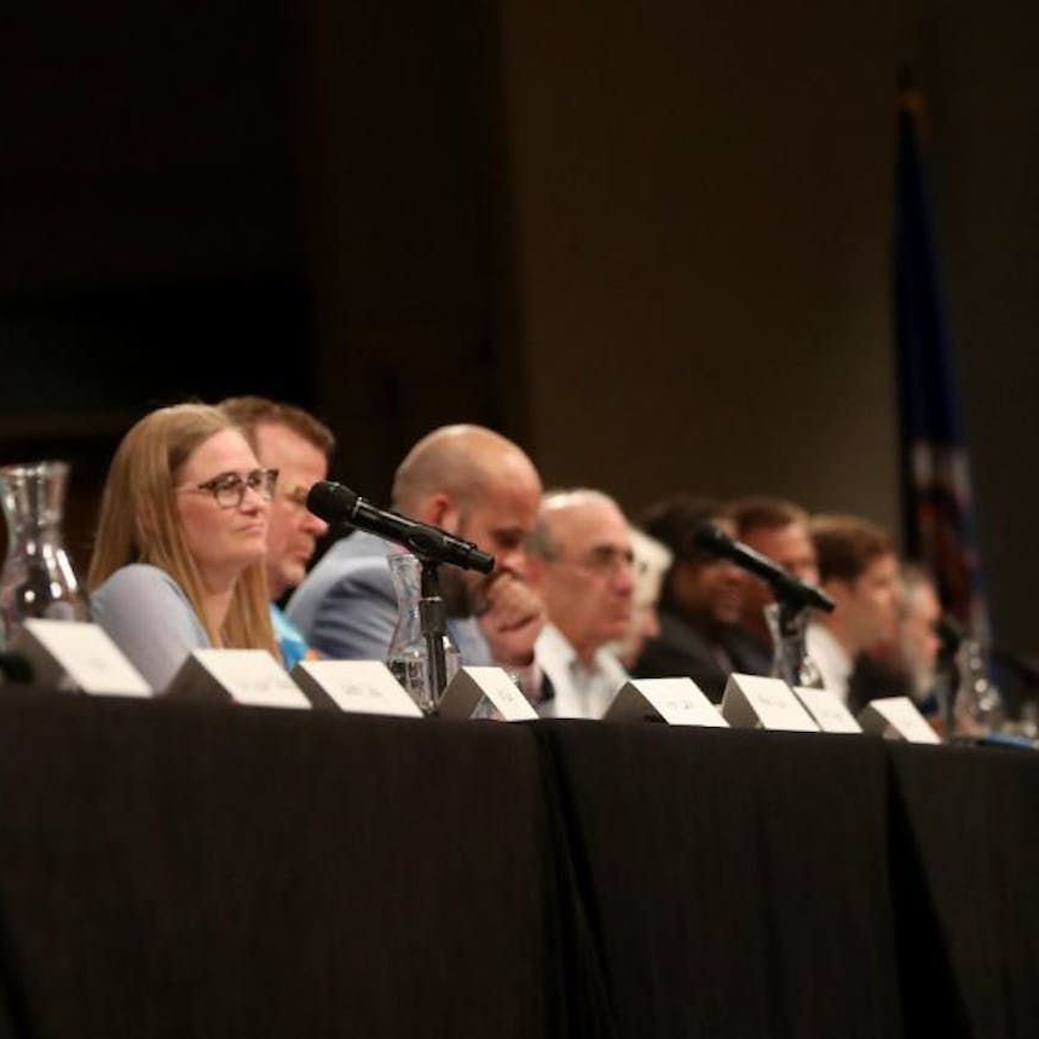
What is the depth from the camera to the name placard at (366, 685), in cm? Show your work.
Edges: (292, 674), (423, 716)
Actual size parallel to the image plane ≈ 13.4 cm
Apparent size = √((423 - 292)² + (716 - 674)²) = 138 px
Focal length ≈ 4980 px
Distance from the camera = focal length · actual size / apparent size = 4980 · 13.4 / 138 = 483.6 cm
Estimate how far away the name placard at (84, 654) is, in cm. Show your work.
Edges: (18, 628), (153, 693)
Actual size parallel to the image plane ≈ 12.0 cm
Apparent size = √((153 - 18)² + (693 - 628)²) = 150 px
Distance from the camera = focal length · actual size / apparent size = 4980 · 12.0 / 150 = 398.4 cm
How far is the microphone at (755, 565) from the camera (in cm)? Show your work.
Edges: (696, 528), (830, 612)
Actual size parallel to the image plane ≈ 24.7 cm
Apparent size = √((830 - 696)² + (612 - 528)²) = 158 px
Distance from the camera = focal length · actual size / apparent size = 4980 · 24.7 / 158 = 778.5 cm
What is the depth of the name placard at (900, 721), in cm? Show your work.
Edges: (857, 717), (933, 728)
Actual size parallel to the image plane ≈ 11.7 cm
Apparent size = √((933 - 857)² + (728 - 717)²) = 77 px
Distance from the camera = focal length · actual size / apparent size = 4980 · 11.7 / 77 = 756.7 cm
